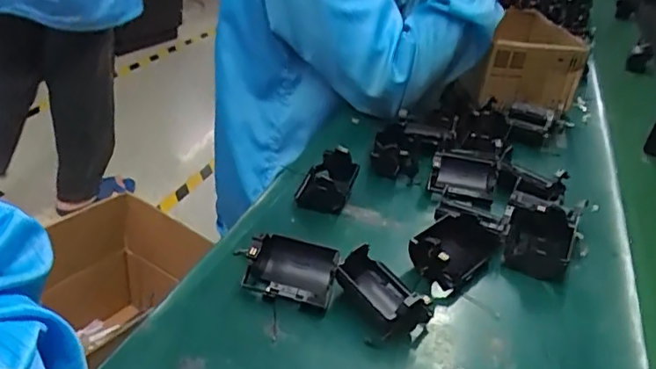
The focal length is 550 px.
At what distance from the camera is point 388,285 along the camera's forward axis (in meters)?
0.456

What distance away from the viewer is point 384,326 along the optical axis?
40.4 cm

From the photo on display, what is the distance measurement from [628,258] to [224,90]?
0.673 metres

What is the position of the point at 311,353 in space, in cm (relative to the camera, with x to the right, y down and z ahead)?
(-1.2, 12.1, 39.5)

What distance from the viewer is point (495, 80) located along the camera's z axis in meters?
0.785

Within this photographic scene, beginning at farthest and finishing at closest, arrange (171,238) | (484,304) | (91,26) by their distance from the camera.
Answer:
(91,26) → (171,238) → (484,304)

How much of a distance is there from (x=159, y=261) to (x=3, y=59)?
815 millimetres

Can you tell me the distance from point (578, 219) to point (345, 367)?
0.998 feet

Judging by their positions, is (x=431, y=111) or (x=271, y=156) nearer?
(x=431, y=111)

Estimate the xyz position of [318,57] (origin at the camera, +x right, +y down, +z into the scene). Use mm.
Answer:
(-13, -186, 806)

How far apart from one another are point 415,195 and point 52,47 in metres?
1.355

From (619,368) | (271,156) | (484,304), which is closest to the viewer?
(619,368)

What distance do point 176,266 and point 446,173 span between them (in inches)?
32.57

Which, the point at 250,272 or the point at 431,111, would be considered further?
the point at 431,111

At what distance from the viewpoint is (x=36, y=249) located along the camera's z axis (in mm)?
343

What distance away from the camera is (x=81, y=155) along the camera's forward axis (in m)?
1.659

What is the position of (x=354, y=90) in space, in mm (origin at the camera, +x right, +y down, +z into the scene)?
(38, -132, 777)

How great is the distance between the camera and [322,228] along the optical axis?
1.806 ft

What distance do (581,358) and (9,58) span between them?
66.14 inches

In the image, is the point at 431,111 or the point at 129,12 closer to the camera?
the point at 431,111

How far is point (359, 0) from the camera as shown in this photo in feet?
2.280

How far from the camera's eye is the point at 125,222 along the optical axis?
1.298m

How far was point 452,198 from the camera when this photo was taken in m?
0.584
